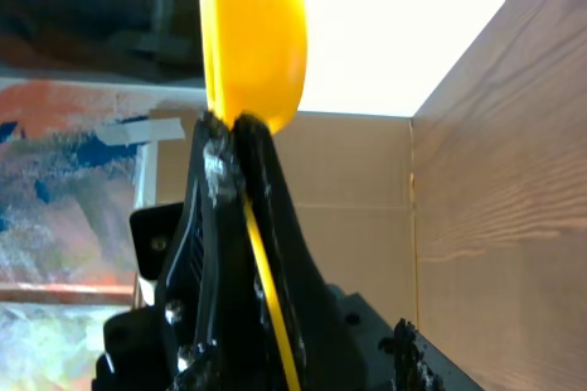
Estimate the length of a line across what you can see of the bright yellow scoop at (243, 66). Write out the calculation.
Real size ≈ 2.8 cm
Endpoints: (204, 66), (305, 66)
Size in the image = 305 - 204 = 101 px
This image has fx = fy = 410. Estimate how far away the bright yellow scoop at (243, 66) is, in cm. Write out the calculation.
Depth = focal length × real size / size in the image = 410 × 2.8 / 101 = 11.4 cm
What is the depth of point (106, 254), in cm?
84.4
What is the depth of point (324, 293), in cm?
10.9
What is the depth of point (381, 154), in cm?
93.1
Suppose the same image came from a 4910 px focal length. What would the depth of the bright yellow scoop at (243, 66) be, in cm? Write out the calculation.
Depth = focal length × real size / size in the image = 4910 × 2.8 / 101 = 136.1 cm
